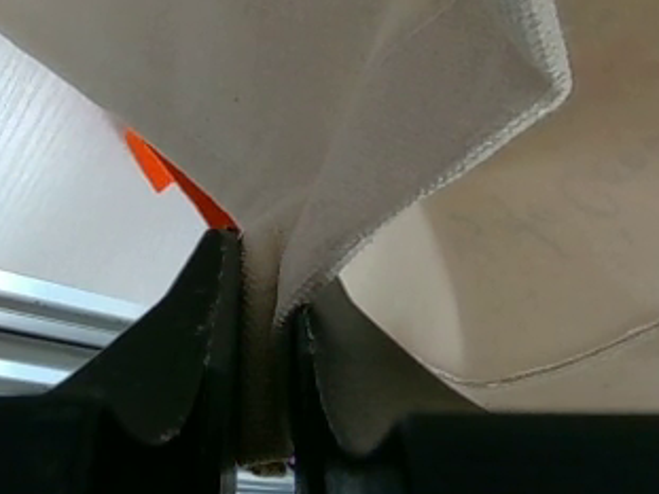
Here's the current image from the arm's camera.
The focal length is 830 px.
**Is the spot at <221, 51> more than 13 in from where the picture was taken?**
no

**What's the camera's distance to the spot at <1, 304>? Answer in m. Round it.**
0.35 m

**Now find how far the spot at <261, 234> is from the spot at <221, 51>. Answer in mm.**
47 mm

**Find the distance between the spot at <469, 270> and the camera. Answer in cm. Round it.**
27 cm

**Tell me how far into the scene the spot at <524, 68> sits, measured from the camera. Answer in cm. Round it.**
9 cm

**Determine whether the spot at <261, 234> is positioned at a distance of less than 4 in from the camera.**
no

